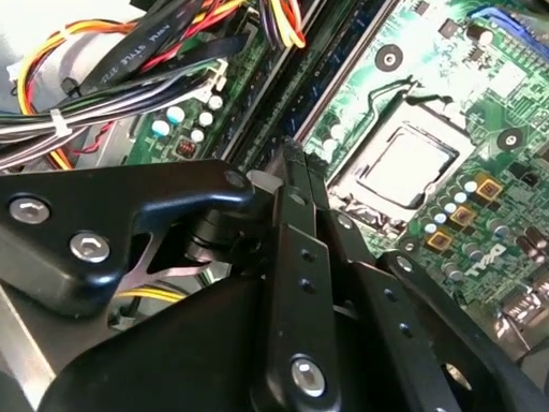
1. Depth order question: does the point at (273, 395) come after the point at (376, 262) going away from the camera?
no
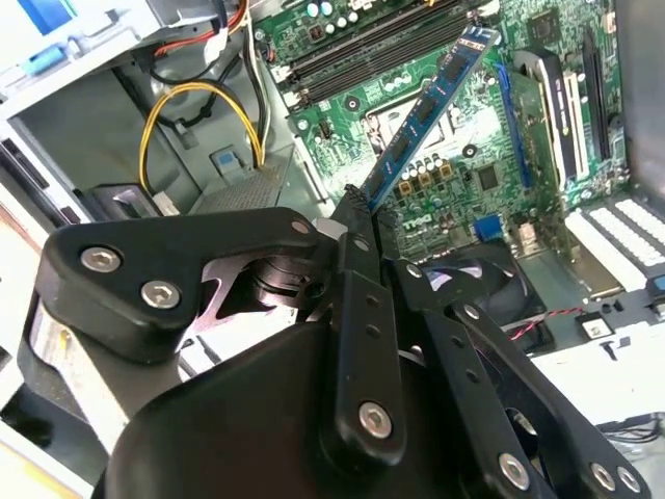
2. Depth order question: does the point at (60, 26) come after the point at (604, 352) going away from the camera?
no
